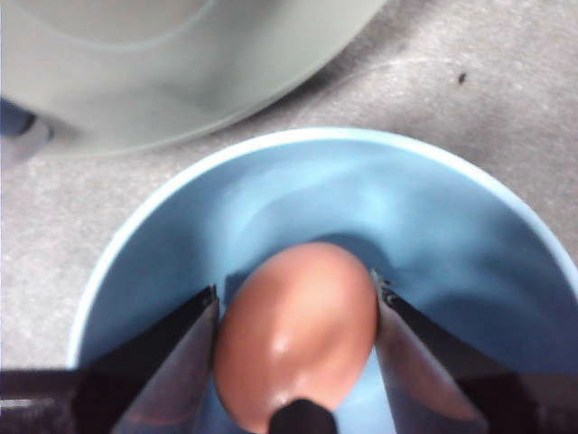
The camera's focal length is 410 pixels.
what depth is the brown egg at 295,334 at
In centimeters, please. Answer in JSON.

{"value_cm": 10.3}

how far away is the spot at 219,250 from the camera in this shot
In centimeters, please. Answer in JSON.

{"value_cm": 12.4}

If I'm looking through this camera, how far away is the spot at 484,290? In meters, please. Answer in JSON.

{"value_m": 0.112}

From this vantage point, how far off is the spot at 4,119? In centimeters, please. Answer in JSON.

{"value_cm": 8.0}

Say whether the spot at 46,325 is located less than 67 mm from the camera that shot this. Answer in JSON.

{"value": false}

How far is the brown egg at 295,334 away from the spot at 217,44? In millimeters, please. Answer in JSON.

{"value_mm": 87}

